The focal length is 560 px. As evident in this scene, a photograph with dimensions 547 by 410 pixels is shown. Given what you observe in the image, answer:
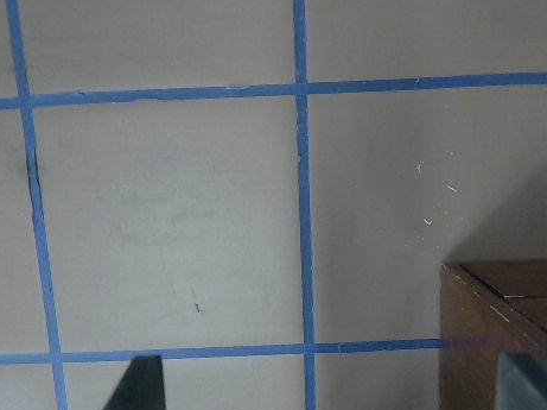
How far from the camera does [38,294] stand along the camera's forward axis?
0.516 m

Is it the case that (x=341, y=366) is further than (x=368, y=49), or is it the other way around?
(x=341, y=366)

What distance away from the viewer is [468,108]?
0.476 metres

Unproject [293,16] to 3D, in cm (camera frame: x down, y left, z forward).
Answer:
(-15.8, -1.7, 47.0)

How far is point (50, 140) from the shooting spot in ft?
1.620

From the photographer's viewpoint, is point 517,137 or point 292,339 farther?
point 292,339

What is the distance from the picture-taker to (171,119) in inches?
19.18

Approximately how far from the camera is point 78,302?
0.516 metres

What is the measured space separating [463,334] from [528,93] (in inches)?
8.38

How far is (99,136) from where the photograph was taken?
0.491m

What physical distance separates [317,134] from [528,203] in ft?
0.648

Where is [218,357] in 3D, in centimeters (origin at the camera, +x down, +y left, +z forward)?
(14.3, 5.1, 52.0)

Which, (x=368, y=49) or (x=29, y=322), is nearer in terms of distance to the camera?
(x=368, y=49)

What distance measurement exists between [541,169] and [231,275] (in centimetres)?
29.1

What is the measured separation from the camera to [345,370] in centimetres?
51.7

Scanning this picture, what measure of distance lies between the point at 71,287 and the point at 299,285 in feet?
0.687

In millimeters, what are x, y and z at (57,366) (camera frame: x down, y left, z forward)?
(153, 204, 527)

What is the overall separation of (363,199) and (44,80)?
0.294 m

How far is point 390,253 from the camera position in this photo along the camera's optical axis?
0.498 metres

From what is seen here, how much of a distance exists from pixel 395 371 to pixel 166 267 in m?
0.235

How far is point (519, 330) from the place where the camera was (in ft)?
1.090
